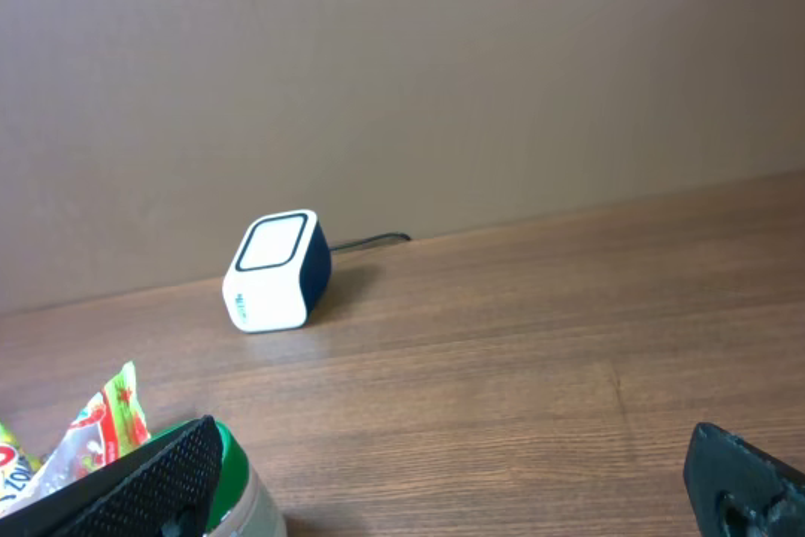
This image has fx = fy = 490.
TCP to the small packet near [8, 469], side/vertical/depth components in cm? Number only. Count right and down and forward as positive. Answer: (-30.3, 18.9, 16.6)
